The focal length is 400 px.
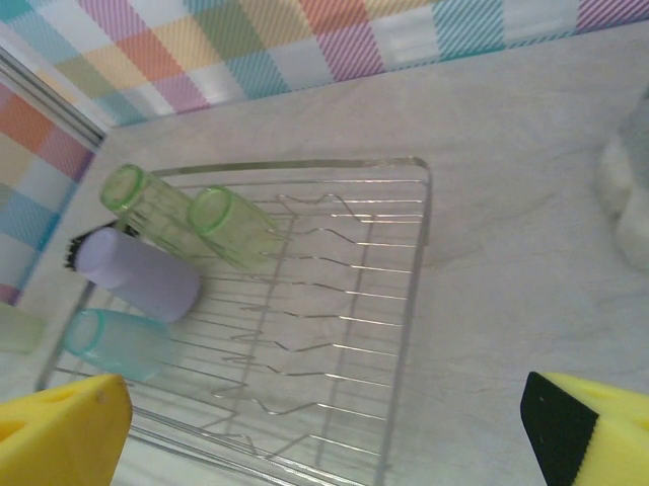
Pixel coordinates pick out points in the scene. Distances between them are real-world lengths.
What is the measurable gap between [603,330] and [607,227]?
106 mm

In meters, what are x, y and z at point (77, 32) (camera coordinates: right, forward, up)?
(-0.420, 0.684, 0.367)

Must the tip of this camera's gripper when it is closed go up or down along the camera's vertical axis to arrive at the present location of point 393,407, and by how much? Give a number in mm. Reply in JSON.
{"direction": "down", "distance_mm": 125}

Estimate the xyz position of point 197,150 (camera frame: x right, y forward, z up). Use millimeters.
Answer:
(-223, 725, 172)

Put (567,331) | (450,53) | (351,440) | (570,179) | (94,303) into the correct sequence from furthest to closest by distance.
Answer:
(94,303) → (450,53) → (570,179) → (351,440) → (567,331)

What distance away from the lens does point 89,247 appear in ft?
1.471

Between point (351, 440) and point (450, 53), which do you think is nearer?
point (351, 440)

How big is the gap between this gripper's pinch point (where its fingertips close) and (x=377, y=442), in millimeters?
334

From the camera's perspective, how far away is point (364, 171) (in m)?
0.546

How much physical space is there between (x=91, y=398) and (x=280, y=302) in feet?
1.392

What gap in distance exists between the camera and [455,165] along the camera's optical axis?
0.493m

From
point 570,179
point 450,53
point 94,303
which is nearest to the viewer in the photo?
point 570,179

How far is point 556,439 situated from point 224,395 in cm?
44.3

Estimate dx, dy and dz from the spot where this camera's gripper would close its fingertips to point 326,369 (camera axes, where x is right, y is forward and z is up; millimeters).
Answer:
(5, 344, -102)

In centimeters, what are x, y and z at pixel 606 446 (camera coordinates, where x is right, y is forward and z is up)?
(4.9, 6.7, -3.4)

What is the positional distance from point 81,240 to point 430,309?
61.6cm

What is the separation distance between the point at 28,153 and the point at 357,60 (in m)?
0.688

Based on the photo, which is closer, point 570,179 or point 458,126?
point 570,179

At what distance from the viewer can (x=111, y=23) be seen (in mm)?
654

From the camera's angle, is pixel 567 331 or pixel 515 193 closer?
pixel 567 331

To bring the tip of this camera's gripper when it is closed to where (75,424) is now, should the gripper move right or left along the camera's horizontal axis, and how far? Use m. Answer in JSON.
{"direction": "left", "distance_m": 0.048}

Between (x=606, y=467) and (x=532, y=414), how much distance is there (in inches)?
0.85

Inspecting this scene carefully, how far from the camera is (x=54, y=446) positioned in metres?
0.069

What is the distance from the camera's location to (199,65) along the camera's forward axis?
2.287ft

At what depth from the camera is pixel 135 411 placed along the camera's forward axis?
50.9 centimetres

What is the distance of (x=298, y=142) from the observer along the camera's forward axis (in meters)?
0.626

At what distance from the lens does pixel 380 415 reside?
39.3cm
